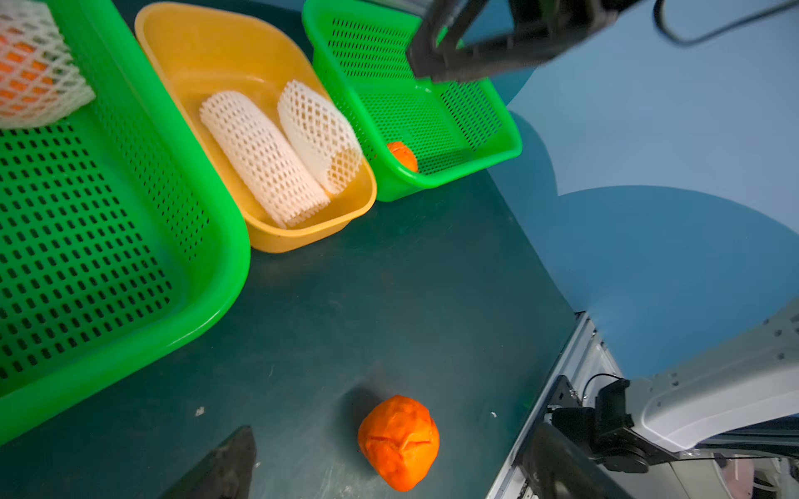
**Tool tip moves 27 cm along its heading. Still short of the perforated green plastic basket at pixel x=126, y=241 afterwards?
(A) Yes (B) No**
(B)

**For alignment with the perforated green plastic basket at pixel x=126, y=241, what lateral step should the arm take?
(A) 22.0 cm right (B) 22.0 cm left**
(B)

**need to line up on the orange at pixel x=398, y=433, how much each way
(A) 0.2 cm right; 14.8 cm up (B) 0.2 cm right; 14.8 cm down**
(B)

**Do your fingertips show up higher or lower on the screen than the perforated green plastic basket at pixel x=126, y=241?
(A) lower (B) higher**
(A)

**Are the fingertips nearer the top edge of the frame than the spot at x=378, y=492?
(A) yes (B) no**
(A)

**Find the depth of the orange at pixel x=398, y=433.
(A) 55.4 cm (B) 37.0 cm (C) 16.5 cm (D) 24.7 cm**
(D)

